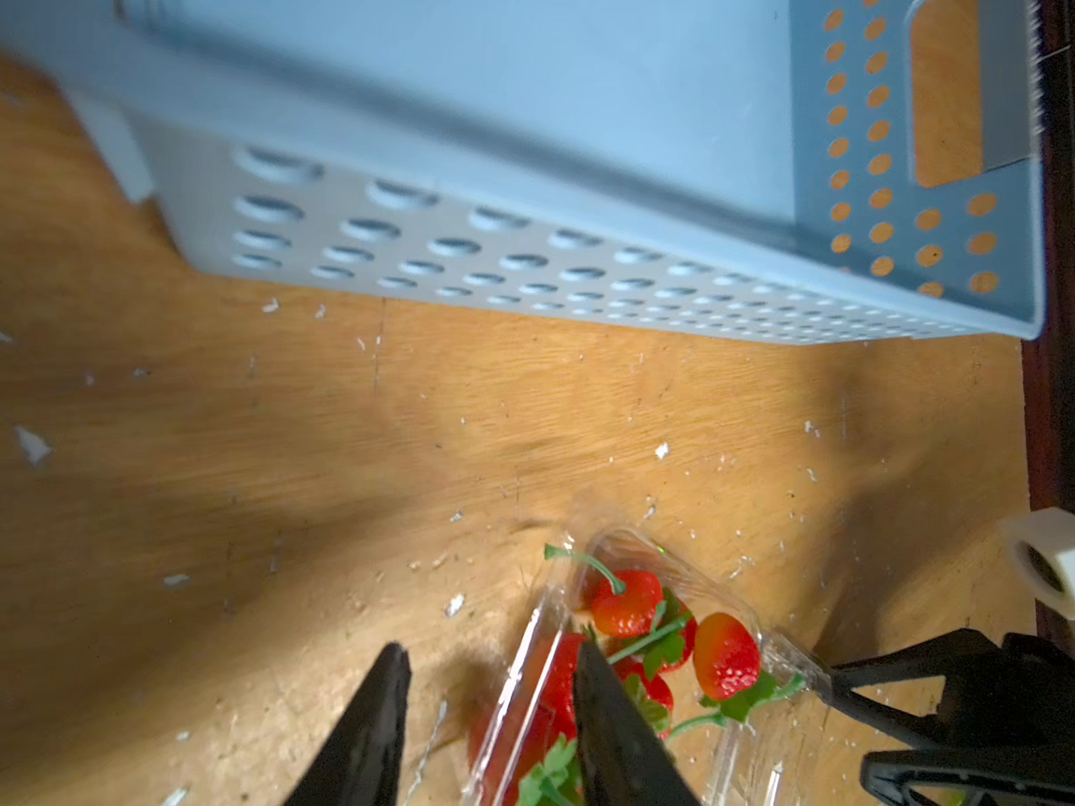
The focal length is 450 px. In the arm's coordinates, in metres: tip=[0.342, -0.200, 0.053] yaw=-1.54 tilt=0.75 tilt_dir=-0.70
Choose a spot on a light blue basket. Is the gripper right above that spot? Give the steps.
Light blue basket: at (606, 121)
Spot straight below the gripper: (396, 598)
Gap right in the picture ≈ 0.076 m
Gap up in the picture ≈ 0.152 m
Picture right, in the arm's axes = (cos(yaw), sin(yaw)) = (cos(-1.54), sin(-1.54)) = (0.031, -1.000)
Picture up, in the arm's axes = (-sin(yaw), cos(yaw)) = (1.000, 0.031)
Move = gap right × picture right + gap up × picture up = 0.076 × (0.031, -1.000) + 0.152 × (1.000, 0.031) = (0.154, -0.071) m
Target = tip + move = (0.342, -0.200) + (0.154, -0.071) = (0.496, -0.271) m
Length of the move = √(0.154² + (-0.071)²) = 0.170 m
Lined up (within 0.02 m)? 0.170 ≥ 0.02, so no
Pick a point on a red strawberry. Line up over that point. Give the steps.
Red strawberry: at (727, 653)
Spot straight below the gripper: (396, 598)
Gap right in the picture ≈ 0.125 m
Gap up in the picture ≈ -0.035 m
Picture right, in the arm's axes = (cos(yaw), sin(yaw)) = (cos(-1.54), sin(-1.54)) = (0.031, -1.000)
Picture up, in the arm's axes = (-sin(yaw), cos(yaw)) = (1.000, 0.031)
Move = gap right × picture right + gap up × picture up = 0.125 × (0.031, -1.000) + (-0.035) × (1.000, 0.031) = (-0.031, -0.126) m
Target = tip + move = (0.342, -0.200) + (-0.031, -0.126) = (0.311, -0.326) m
Length of the move = √((-0.031)² + (-0.126)²) = 0.130 m
Lined up to begin with (within 0.02 m)? 0.130 ≥ 0.02, so no
